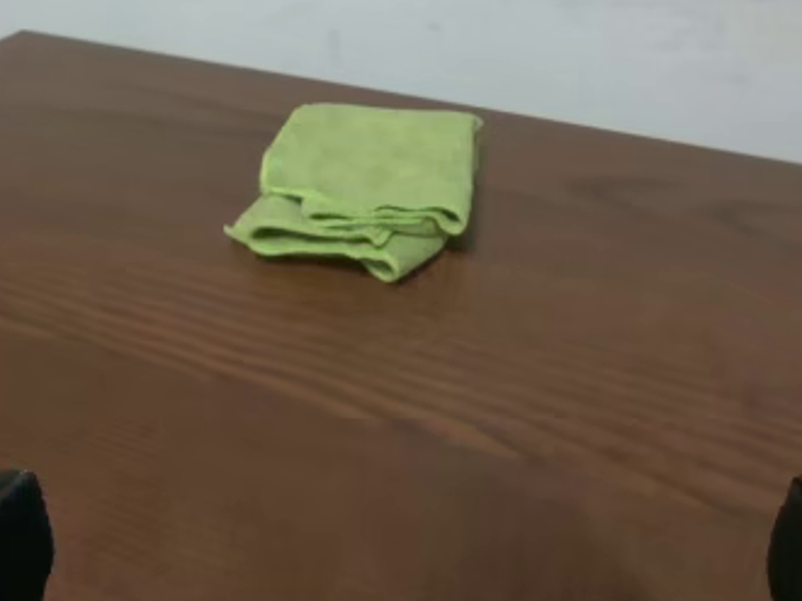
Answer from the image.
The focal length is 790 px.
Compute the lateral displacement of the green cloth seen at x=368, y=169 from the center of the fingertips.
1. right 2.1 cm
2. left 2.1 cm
2

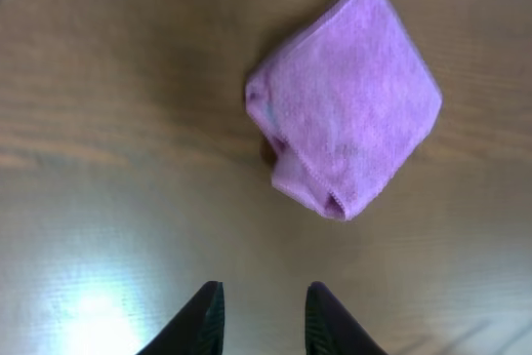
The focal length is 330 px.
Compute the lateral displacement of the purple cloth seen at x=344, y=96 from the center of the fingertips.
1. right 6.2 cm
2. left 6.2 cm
1

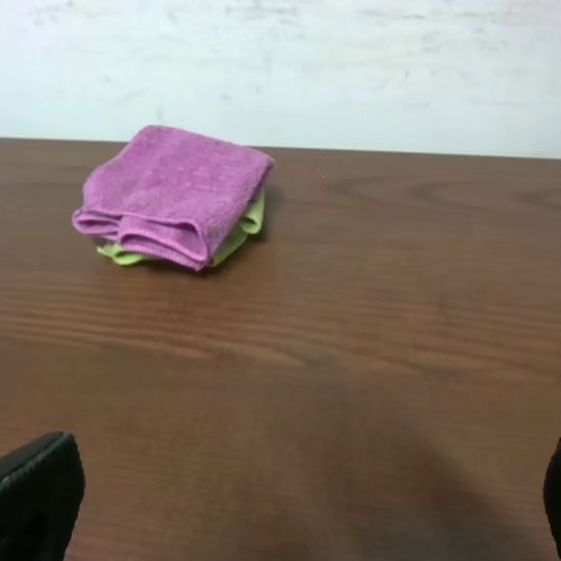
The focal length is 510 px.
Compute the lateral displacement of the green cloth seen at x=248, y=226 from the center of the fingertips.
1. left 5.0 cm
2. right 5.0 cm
1

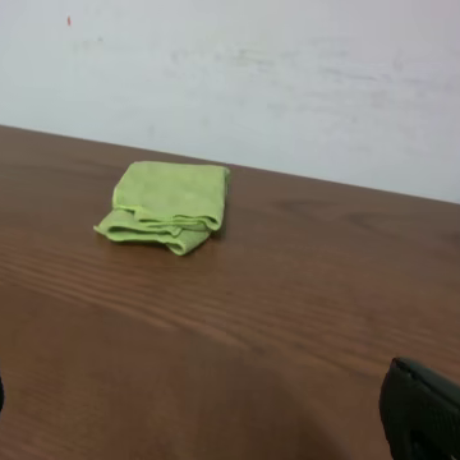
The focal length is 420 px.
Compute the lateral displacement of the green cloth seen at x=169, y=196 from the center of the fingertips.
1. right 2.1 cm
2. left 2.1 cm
2

